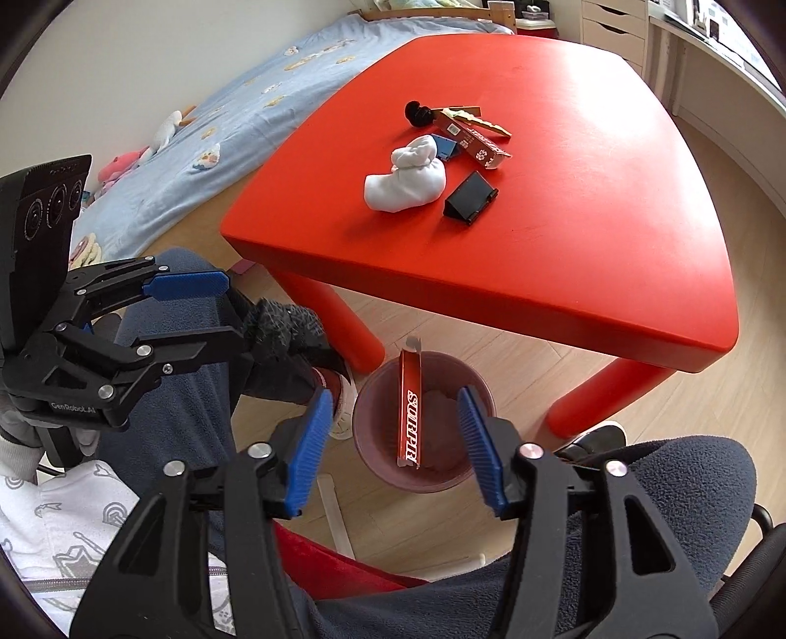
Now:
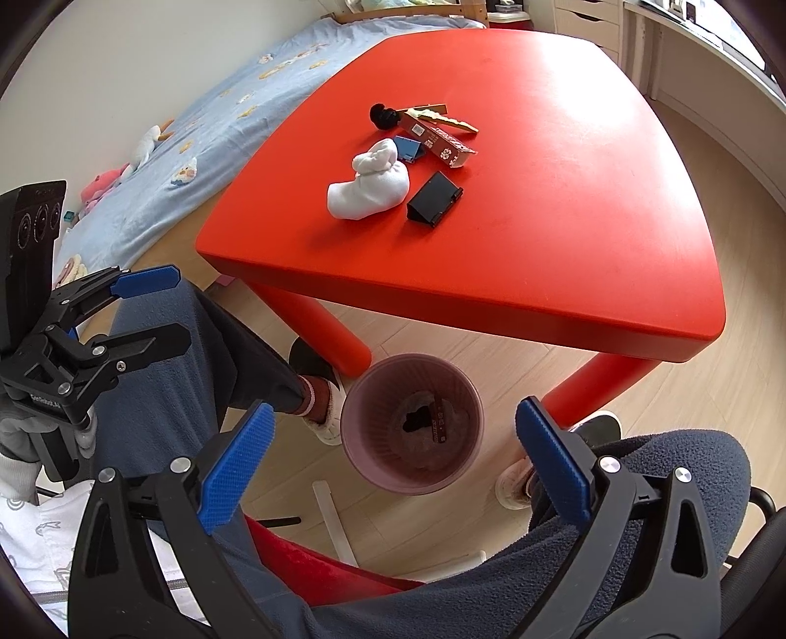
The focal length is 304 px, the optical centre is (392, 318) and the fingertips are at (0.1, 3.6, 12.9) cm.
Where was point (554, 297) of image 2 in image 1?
[583, 301]
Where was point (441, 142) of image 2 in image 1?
[477, 143]
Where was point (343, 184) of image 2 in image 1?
[381, 176]
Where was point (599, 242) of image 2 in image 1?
[625, 253]
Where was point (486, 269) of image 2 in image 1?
[520, 270]
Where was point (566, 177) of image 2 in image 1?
[596, 188]
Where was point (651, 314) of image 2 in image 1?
[671, 324]
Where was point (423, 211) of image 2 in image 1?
[460, 208]
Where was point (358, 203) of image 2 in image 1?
[396, 196]
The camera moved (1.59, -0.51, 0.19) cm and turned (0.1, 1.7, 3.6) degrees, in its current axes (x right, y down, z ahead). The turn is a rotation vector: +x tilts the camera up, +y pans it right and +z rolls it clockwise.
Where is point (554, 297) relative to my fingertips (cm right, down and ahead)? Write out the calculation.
Same point in image 1: (583, 301)
Lens distortion: too large to triangulate
Estimated depth: about 16.1 cm
Right of the camera: about 9.6 cm
Down from the camera: about -1.2 cm
From the fingertips = (right, down, depth) - fingertips = (9.6, -1.2, 16.1) - (0.1, 3.6, 12.9) = (9.5, -4.8, 3.2) cm
Between the fingers? no
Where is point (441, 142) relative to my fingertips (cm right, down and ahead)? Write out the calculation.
Same point in image 1: (477, 143)
Lens distortion: too large to triangulate
Estimated depth: about 22.5 cm
Right of the camera: about 4.2 cm
Down from the camera: about -15.0 cm
From the fingertips = (right, down, depth) - fingertips = (4.2, -15.0, 22.5) - (0.1, 3.6, 12.9) = (4.1, -18.6, 9.6) cm
Between the fingers? no
